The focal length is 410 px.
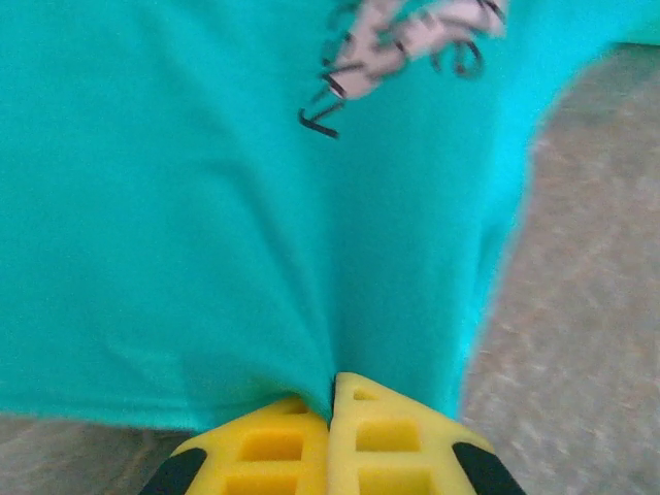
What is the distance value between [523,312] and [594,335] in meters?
0.066

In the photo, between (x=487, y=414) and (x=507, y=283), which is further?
(x=507, y=283)

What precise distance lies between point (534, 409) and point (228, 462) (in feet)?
0.741

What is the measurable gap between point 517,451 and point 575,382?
0.068m

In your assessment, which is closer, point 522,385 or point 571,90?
point 522,385

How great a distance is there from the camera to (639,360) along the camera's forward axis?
285mm

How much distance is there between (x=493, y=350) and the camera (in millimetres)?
231

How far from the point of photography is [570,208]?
30.0 centimetres

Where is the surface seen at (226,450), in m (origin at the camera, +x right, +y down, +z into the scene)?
(-0.016, 0.032, 0.065)

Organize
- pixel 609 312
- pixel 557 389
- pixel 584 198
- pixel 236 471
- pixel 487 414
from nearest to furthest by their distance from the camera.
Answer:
pixel 236 471 → pixel 487 414 → pixel 557 389 → pixel 609 312 → pixel 584 198

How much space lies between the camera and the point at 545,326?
0.254 meters

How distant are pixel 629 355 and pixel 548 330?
0.080 m

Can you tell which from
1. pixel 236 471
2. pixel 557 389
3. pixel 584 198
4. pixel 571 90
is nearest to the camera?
pixel 236 471

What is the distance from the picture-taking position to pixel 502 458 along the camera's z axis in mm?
213

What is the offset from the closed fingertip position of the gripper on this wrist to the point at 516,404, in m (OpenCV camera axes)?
(0.107, 0.053, 0.133)

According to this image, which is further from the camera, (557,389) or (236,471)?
(557,389)

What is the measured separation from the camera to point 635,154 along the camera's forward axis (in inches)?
14.43

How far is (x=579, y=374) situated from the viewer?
0.837 ft

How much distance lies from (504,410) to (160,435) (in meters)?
0.178

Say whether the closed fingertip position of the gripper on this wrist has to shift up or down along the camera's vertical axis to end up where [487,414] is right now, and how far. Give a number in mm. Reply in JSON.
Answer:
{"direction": "down", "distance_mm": 54}

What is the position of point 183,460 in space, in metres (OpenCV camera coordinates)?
(-0.021, 0.032, 0.061)

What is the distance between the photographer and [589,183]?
0.321 metres

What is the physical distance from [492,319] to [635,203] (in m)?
0.213

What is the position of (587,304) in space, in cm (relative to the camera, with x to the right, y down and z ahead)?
(18.1, 3.9, 27.7)

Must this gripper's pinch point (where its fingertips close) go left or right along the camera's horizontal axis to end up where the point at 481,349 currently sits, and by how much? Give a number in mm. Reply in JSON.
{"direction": "right", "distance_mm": 87}

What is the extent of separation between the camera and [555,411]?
0.238m

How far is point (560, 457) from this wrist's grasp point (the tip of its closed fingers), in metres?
0.209
